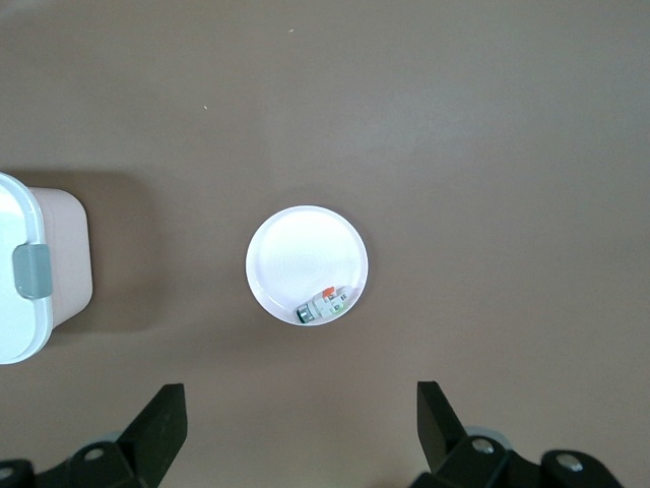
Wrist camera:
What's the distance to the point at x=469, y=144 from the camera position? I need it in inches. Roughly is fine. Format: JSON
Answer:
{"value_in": 23}
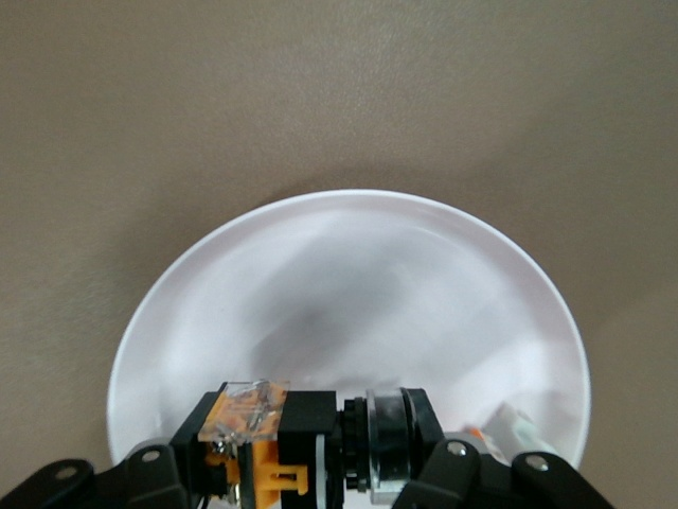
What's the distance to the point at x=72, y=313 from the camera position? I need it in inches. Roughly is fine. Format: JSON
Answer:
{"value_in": 6}
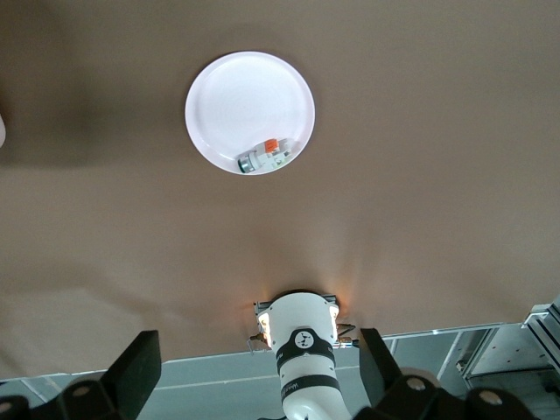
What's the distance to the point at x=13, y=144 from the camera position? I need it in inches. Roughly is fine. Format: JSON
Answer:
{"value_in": 20}
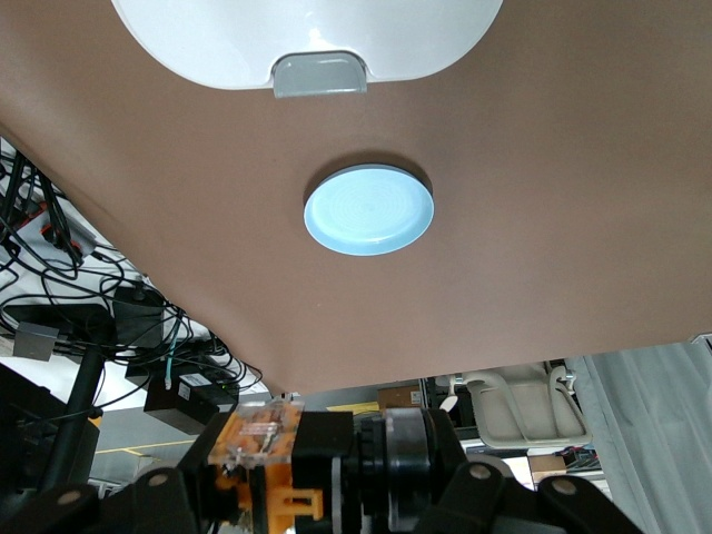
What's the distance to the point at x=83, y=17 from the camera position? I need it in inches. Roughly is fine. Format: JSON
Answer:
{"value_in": 15}
